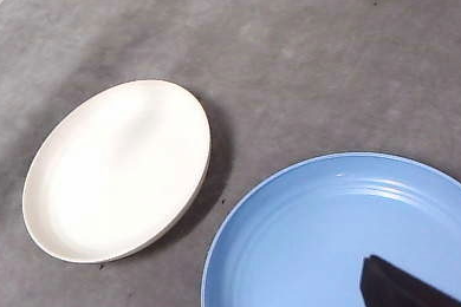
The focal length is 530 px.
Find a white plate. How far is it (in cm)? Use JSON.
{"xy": [117, 171], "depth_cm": 51.9}
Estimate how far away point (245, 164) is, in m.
0.462
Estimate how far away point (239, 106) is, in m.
0.502
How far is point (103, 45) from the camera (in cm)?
65.5
